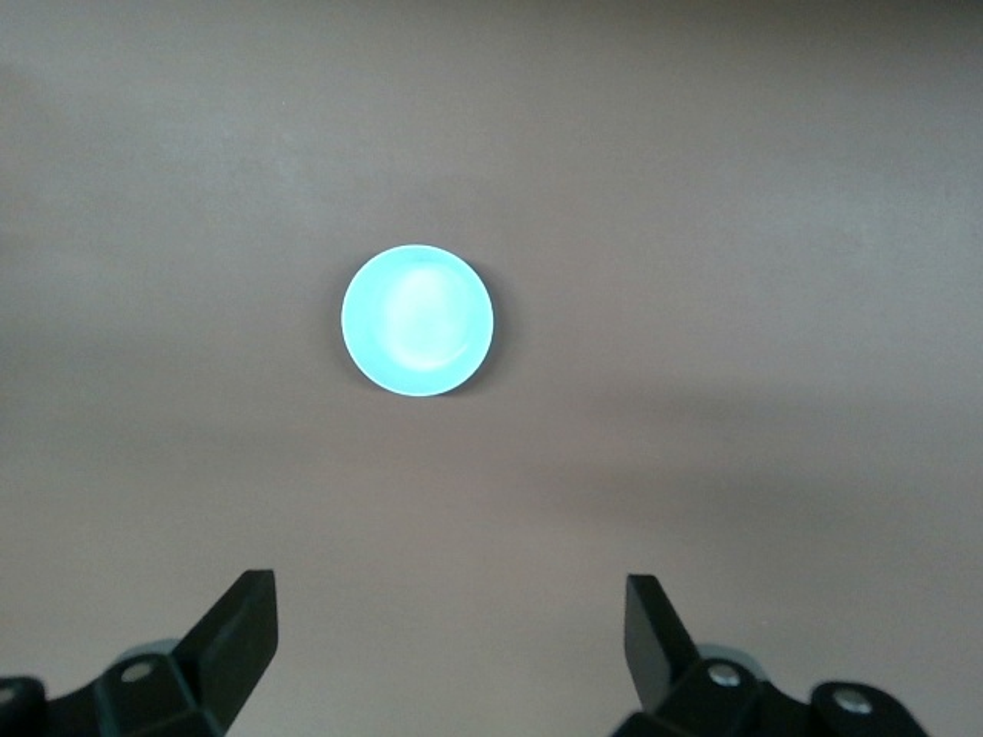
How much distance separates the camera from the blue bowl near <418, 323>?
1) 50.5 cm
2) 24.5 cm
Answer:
1)
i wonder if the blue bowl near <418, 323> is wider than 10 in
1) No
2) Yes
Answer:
1)
